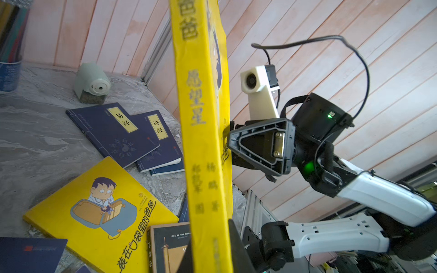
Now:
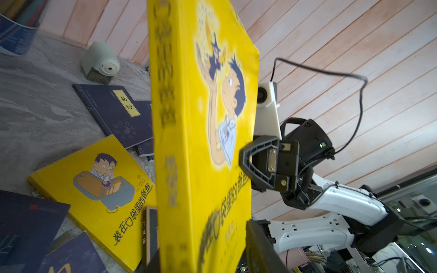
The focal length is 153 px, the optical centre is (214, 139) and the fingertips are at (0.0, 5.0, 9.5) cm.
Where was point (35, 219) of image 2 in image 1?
[30, 261]
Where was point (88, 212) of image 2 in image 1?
[88, 242]
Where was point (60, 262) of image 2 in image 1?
out of view
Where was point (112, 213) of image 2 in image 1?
[114, 238]
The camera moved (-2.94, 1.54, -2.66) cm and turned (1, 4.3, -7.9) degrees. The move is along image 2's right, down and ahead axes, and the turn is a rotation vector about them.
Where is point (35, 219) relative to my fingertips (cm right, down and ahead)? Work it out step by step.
Match in image 1: (30, 261)
Lens distortion: small
Corrected for the turn = (30, 261) rotated by (-1, -4.3, 7.9) degrees = (-22, 248)
Parallax in x = -22 - 35 = -57 px
Pixels from centre = -22 - 214 = -236 px
Depth = (focal length * move right - pixels from centre * move ahead) / parallax = (153 * (-2.94) - (-236) * (-2.66)) / (-57) = (-449.82 - 627.76) / (-57) = -1077.58 / (-57) = 18.9 cm
Right of the camera: about -22.3 cm
Down from the camera: about 9.2 cm
From the fingertips = (right, down, depth) - fingertips = (-22.3, 9.2, 18.9) - (0.0, 5.0, 9.5) = (-22.3, 4.2, 9.4) cm
Would closing now pinch that exact spot? no
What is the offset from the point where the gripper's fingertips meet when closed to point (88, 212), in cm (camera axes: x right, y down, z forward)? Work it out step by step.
Match in image 1: (88, 242)
Lens distortion: small
Corrected for the turn = (88, 242) rotated by (-1, -4.3, 7.9) degrees = (51, 233)
Parallax in x = 51 - 88 = -37 px
Pixels from centre = 51 - 214 = -163 px
Depth = (focal length * move right - pixels from centre * move ahead) / parallax = (153 * (-2.94) - (-163) * (-2.66)) / (-37) = (-449.82 - 433.58) / (-37) = -883.4 / (-37) = 23.9 cm
Right of the camera: about -19.7 cm
Down from the camera: about 10.7 cm
From the fingertips = (right, down, depth) - fingertips = (-19.7, 10.7, 23.9) - (0.0, 5.0, 9.5) = (-19.7, 5.7, 14.4) cm
Would closing now pinch that exact spot? no
